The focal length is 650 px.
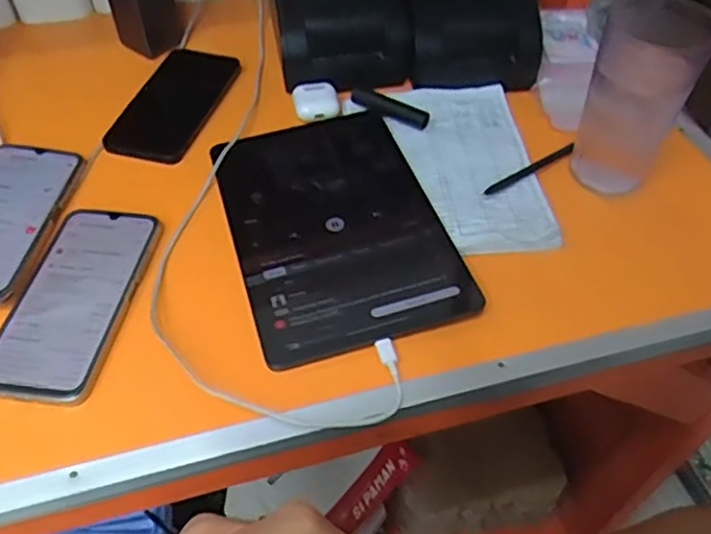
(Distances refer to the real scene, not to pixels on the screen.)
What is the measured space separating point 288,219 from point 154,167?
14.6 centimetres

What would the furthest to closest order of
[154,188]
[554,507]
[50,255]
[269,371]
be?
[554,507] → [154,188] → [50,255] → [269,371]

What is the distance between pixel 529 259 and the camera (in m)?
0.533

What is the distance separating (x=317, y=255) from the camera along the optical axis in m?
0.513

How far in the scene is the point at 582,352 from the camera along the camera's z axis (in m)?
0.464

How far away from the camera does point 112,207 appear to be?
55.1 cm

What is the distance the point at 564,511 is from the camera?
1.045 m

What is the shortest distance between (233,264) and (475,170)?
22.5 centimetres

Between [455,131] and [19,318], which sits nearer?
[19,318]

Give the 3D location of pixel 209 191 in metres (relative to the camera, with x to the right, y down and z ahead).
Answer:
(-0.126, -0.065, 0.560)

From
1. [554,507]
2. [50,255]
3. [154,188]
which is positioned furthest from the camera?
[554,507]

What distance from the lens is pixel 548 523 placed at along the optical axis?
1038 mm

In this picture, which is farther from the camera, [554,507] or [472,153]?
[554,507]

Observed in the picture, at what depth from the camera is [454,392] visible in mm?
444

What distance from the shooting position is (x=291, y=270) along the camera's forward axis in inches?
19.65

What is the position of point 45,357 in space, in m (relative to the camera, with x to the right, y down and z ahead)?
(-0.215, 0.063, 0.450)

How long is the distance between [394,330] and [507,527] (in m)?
0.696

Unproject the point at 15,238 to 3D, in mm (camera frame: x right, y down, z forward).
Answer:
(-269, -23, 512)

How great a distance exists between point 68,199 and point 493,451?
71.9 cm

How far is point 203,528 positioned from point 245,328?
0.231 metres

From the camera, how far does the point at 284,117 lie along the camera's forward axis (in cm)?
62.0

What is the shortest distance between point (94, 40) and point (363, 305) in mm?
486

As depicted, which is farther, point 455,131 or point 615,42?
point 455,131
